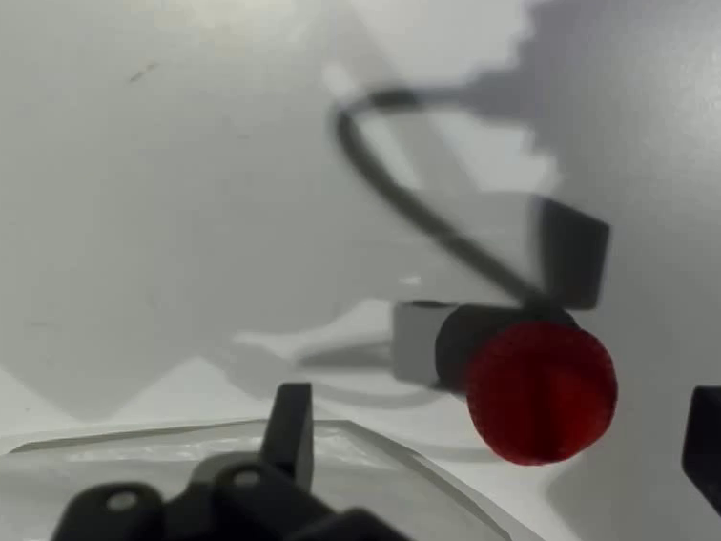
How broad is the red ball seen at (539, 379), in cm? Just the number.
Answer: 4
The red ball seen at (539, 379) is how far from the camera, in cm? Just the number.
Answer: 20
